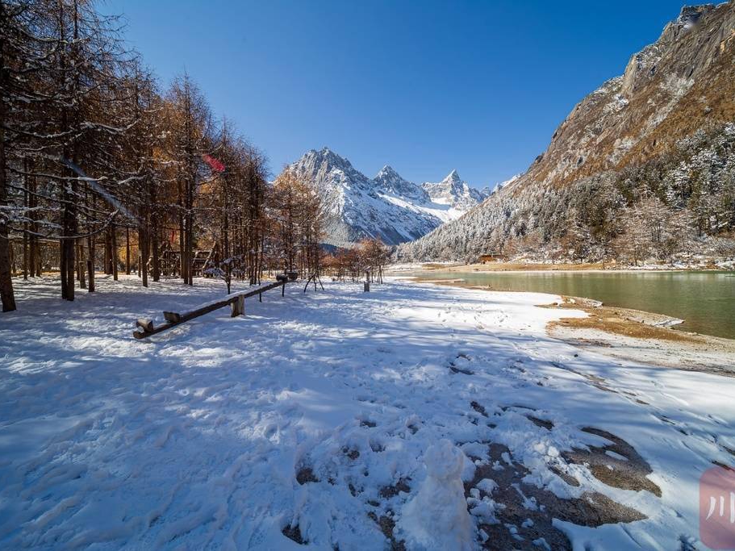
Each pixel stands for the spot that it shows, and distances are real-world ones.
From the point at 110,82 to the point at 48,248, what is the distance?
23679mm

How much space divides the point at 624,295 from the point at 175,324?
28713 mm

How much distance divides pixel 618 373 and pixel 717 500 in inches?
135

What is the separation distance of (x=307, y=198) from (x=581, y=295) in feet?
80.8

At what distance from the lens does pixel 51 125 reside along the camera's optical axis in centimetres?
918

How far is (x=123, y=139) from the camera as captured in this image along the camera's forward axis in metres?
10.1

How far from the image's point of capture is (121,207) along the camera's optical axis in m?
9.57

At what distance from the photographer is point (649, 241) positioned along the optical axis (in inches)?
2538

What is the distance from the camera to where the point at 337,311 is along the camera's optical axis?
11.2 metres

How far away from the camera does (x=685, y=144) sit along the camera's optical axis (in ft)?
253

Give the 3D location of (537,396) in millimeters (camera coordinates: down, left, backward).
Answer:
(1885, -2647, -4509)

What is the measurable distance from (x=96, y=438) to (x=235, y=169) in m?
17.7

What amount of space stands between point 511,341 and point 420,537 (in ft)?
21.9

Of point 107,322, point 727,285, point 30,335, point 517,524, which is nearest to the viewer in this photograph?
point 517,524

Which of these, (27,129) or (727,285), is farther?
(727,285)

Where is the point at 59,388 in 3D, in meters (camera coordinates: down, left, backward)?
(1.52, 4.15, -3.95)

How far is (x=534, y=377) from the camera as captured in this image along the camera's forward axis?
17.2 feet

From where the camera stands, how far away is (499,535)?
2.25m

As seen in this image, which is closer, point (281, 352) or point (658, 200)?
point (281, 352)

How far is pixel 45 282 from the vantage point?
541 inches

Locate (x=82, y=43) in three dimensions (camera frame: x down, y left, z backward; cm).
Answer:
(-613, 752, -774)

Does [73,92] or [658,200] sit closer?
[73,92]

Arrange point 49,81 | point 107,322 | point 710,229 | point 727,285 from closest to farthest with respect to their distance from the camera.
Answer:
point 107,322 < point 49,81 < point 727,285 < point 710,229
